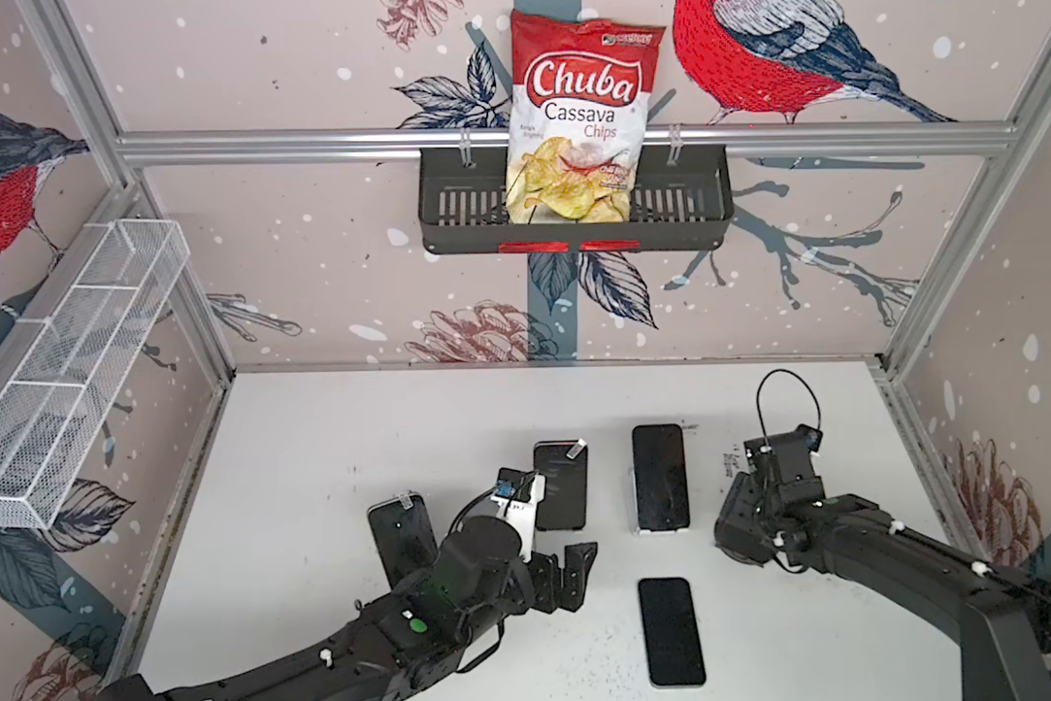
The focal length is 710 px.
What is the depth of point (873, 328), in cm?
122.9
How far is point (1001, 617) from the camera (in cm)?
47.1
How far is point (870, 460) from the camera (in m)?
1.114
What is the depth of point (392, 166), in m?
1.015
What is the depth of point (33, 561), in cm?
81.6
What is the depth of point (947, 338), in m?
1.187
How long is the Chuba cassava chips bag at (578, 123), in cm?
24.0
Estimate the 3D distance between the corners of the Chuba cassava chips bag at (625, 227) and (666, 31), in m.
0.230
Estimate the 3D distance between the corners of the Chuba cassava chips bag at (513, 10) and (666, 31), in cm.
18.4
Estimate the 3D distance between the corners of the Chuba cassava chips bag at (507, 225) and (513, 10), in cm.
24.6
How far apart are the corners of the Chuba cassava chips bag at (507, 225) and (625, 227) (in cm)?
15.3
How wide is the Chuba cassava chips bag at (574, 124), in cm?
16.7
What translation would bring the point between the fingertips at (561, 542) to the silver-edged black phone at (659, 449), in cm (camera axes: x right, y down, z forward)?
14.4, -10.3, 15.8
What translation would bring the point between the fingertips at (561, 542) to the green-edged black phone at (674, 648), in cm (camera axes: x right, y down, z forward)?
15.1, 15.1, 9.0
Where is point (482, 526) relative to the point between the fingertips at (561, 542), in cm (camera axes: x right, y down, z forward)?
-8.1, -4.3, -17.6
